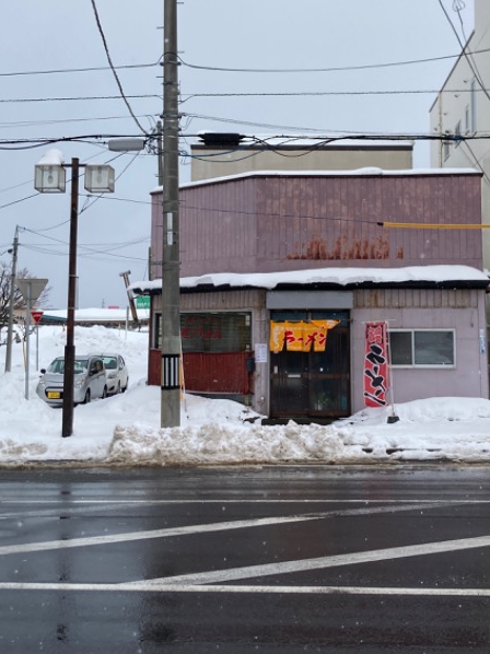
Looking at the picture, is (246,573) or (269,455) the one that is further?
(269,455)

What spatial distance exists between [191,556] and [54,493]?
4.70m

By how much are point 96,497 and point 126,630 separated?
596 cm

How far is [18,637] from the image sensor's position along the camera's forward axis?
635cm

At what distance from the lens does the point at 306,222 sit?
2291 centimetres

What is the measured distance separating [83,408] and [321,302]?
7093 millimetres

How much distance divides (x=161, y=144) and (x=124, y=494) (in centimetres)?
853

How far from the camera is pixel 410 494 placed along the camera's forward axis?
1204cm

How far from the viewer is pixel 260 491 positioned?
12591 mm

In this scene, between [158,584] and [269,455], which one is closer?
[158,584]

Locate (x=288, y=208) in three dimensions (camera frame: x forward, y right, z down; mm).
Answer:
(22951, 1132, -3109)

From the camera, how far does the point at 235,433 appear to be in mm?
17337

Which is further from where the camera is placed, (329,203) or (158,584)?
(329,203)

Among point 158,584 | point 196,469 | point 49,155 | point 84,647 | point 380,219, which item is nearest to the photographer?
point 84,647

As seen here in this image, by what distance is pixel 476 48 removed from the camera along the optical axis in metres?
29.0

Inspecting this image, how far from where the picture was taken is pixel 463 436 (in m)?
18.3

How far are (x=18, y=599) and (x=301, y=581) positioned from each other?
225 cm

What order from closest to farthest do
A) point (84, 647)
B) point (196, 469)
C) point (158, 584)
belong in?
point (84, 647) < point (158, 584) < point (196, 469)

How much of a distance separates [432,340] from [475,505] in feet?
37.2

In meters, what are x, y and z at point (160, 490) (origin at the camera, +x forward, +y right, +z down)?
(12.87, -1.18, 2.28)

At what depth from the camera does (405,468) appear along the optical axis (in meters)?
15.3

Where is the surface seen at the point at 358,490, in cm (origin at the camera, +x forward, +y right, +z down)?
(1253, 159, 226)

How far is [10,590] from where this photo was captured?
24.7 feet
